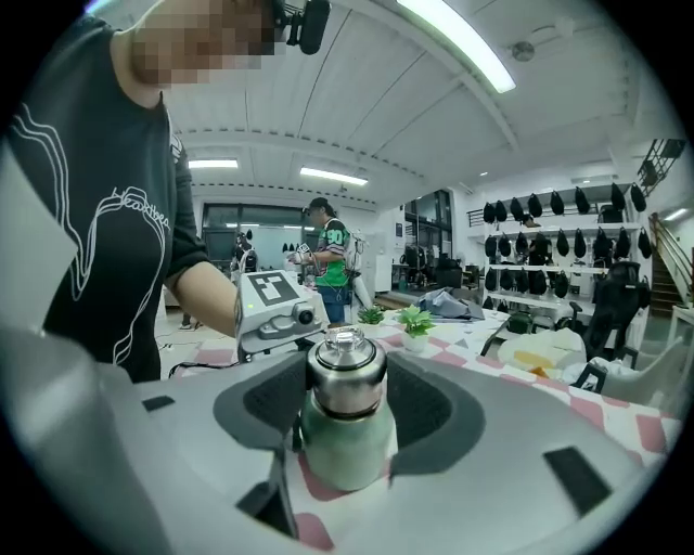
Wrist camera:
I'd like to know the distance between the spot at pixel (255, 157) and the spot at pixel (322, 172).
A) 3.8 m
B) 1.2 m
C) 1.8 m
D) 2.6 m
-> B
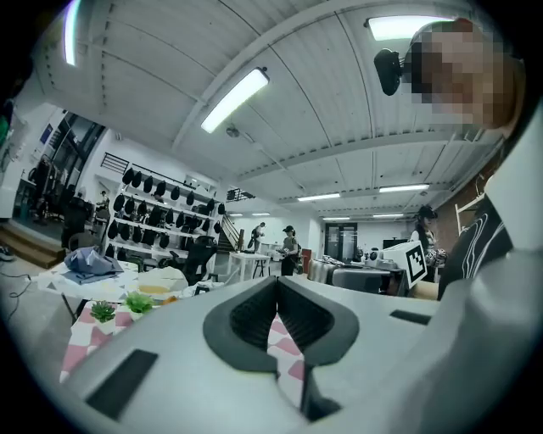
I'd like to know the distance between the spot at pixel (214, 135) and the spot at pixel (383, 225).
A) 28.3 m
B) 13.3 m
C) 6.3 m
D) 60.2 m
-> C
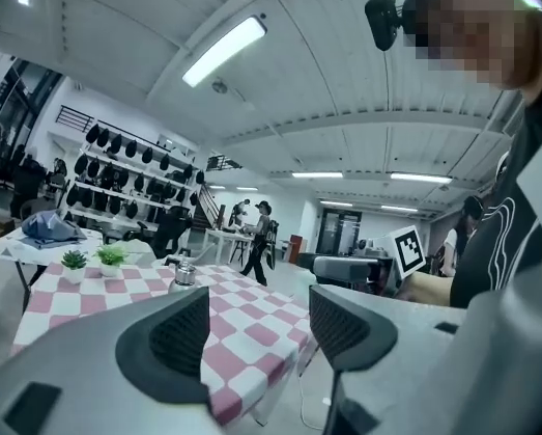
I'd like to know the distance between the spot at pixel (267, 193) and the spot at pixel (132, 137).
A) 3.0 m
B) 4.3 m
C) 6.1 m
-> B
